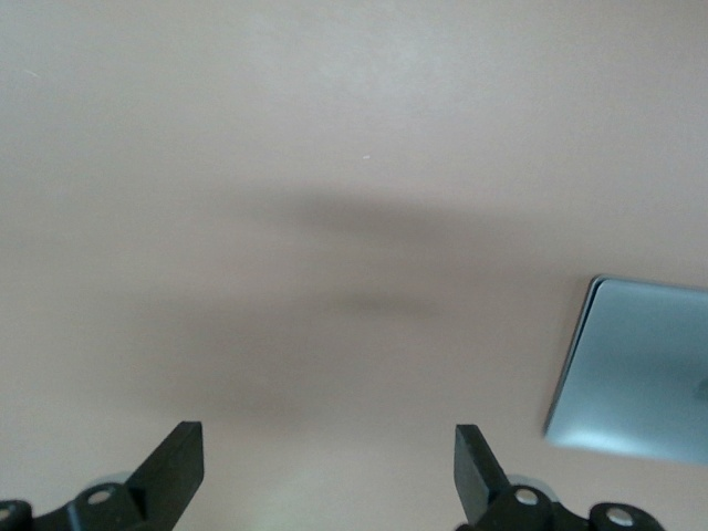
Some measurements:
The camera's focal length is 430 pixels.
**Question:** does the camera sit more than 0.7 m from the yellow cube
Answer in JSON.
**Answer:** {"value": null}

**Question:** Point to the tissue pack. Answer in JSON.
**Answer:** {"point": null}

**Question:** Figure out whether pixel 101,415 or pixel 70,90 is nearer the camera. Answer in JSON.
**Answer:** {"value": "pixel 70,90"}

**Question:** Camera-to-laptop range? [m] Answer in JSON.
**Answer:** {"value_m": 0.470}

